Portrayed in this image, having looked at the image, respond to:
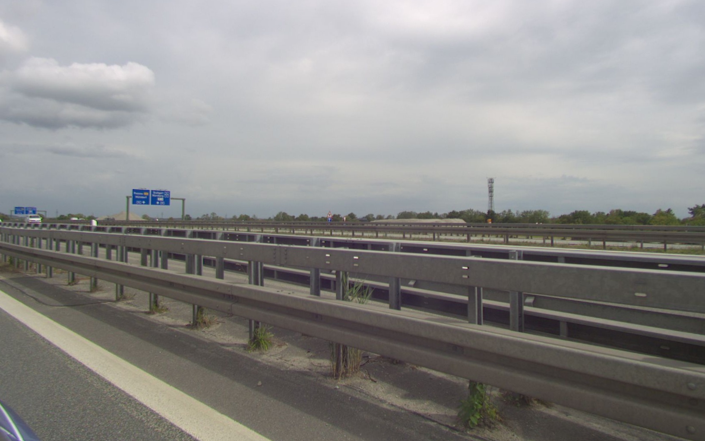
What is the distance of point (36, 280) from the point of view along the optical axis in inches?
411

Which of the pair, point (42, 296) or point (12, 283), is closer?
point (42, 296)

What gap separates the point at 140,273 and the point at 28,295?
3.48 meters

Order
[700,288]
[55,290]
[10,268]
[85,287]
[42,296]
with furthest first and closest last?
[10,268]
[85,287]
[55,290]
[42,296]
[700,288]

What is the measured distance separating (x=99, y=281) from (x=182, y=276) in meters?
1.81

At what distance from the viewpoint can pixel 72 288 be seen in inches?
361

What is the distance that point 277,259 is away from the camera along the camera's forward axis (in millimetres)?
14814

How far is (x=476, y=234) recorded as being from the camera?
20657 millimetres

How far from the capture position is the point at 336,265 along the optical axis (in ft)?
41.5

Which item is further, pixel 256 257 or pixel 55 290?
pixel 256 257

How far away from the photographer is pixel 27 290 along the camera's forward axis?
8.91 m

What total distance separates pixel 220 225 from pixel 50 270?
92.4 ft

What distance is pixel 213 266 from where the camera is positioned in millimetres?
7683

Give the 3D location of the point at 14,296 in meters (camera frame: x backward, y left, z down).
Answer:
(-8.29, 6.47, 1.41)

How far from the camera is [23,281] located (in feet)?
33.2

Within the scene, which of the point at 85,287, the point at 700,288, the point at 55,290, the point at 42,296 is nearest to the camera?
the point at 700,288

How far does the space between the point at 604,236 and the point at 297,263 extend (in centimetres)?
1208

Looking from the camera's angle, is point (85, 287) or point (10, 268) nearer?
point (85, 287)

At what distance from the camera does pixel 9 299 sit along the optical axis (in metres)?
8.07

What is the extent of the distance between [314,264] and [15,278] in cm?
763

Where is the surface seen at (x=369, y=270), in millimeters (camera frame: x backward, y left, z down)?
(-11565, -466, 1286)

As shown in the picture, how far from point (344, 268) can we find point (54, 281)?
7.18m

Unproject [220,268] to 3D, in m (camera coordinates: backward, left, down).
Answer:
(-7.67, 2.35, 0.81)
